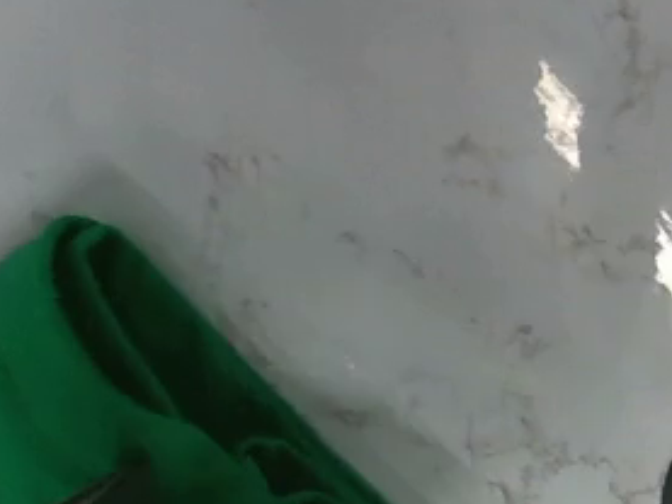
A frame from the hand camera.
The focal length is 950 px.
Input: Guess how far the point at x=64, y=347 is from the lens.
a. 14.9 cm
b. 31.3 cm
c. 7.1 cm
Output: a
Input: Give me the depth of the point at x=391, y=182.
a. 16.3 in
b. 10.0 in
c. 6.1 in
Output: c
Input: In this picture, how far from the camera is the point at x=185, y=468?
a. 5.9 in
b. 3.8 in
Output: a
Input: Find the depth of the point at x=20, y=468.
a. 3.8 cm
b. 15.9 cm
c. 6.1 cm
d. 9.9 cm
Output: b
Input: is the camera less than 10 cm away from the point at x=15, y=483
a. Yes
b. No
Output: b
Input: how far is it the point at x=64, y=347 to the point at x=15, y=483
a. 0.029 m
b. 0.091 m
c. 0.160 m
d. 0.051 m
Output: a
